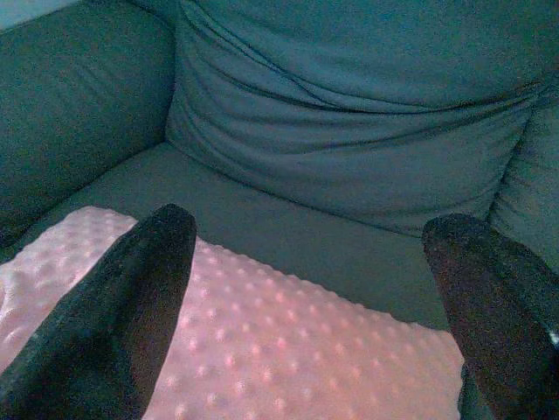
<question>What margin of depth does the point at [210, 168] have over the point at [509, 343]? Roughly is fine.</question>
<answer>475 mm</answer>
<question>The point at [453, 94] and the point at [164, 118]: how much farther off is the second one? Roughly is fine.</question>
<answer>174 mm</answer>
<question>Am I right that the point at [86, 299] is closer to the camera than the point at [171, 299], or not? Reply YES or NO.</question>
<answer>YES</answer>
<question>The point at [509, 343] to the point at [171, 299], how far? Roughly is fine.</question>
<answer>72 mm</answer>
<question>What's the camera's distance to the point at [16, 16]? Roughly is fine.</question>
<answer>491 mm</answer>
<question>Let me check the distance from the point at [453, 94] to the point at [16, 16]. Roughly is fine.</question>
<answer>602 mm</answer>
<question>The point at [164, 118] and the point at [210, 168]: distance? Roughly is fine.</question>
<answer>134 mm</answer>
